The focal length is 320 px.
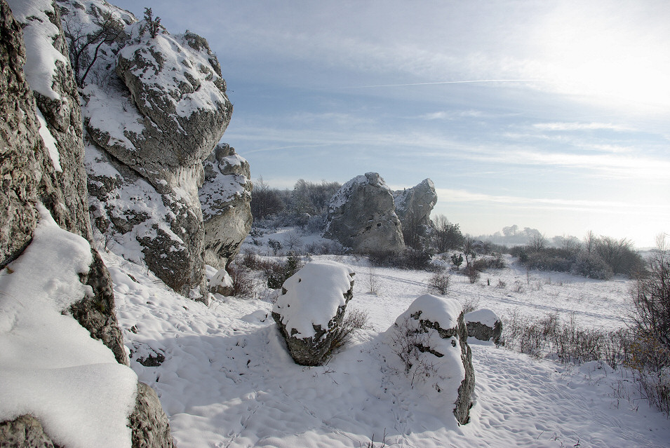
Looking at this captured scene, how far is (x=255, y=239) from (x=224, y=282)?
17774 mm

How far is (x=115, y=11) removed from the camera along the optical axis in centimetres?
942

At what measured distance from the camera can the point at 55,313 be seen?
1.70m

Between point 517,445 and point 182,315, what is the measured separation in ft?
18.7

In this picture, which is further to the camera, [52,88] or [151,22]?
[151,22]

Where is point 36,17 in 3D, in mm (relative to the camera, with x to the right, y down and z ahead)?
(-2387, -1653, 2551)

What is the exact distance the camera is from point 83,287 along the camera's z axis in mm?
1857

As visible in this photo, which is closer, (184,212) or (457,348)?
(457,348)

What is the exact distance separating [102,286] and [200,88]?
8.56 metres

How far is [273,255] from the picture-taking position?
72.1 ft

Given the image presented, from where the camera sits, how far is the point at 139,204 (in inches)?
285

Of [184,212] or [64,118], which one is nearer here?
[64,118]

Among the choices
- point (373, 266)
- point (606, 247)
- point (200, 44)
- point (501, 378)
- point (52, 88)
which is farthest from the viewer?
point (606, 247)

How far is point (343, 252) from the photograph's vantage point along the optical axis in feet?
86.5

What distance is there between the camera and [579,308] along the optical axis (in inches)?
584

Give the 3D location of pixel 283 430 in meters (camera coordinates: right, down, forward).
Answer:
(-0.59, 2.37, 3.65)

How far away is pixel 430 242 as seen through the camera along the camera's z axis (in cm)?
3328

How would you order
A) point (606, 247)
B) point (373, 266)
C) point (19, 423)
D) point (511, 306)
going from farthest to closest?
point (606, 247) > point (373, 266) > point (511, 306) > point (19, 423)

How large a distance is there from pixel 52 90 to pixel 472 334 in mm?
9801

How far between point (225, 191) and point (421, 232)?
26.5 m

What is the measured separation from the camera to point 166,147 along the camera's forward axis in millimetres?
8141

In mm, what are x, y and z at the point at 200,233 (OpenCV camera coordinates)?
(-3545, 258, 8406)

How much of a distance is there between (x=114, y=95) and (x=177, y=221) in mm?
3518
